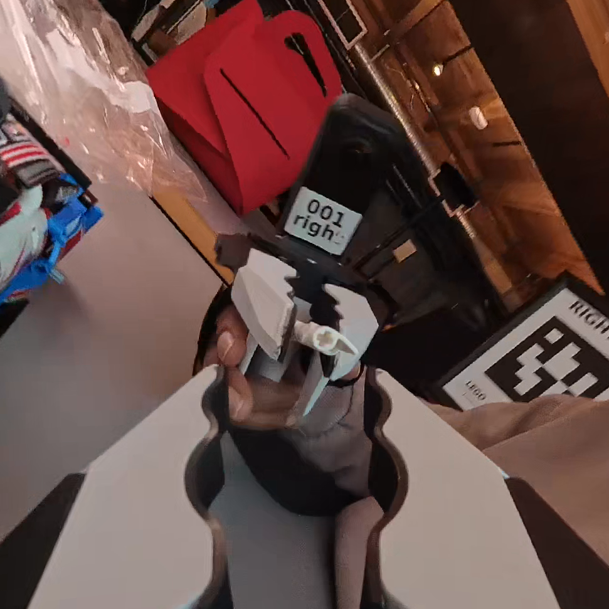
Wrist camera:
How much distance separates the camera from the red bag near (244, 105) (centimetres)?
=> Approximately 101.1 cm
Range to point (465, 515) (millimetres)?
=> Approximately 79 mm
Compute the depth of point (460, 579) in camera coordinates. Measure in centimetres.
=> Approximately 6.6 cm
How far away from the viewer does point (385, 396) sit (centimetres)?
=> Approximately 11.6 cm
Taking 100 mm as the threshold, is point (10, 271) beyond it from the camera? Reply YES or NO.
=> YES
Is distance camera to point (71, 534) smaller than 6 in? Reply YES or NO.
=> YES
